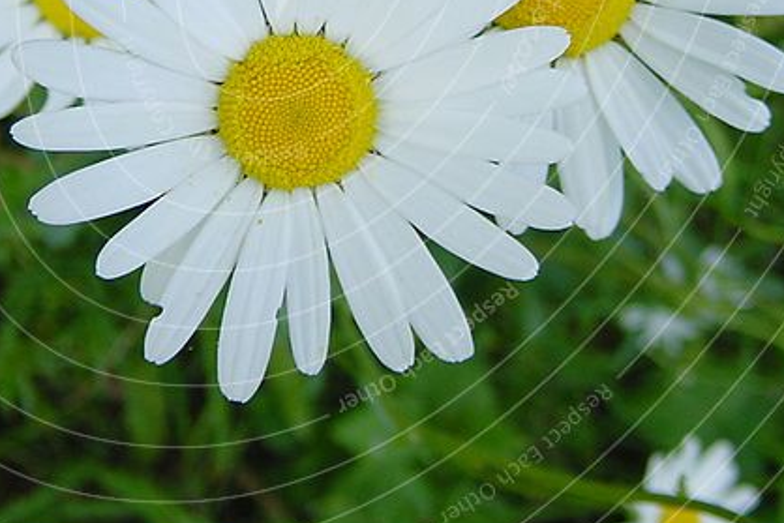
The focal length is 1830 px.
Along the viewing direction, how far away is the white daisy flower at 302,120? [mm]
I'd say 173mm.
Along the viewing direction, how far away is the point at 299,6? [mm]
I'd say 172mm.
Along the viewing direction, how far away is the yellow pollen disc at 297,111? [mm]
I'd say 173mm.
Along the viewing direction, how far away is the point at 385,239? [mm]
I'd say 176mm.
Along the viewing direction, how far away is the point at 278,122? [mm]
I'd say 172mm.
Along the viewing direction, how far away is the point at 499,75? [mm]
I'd say 171mm.
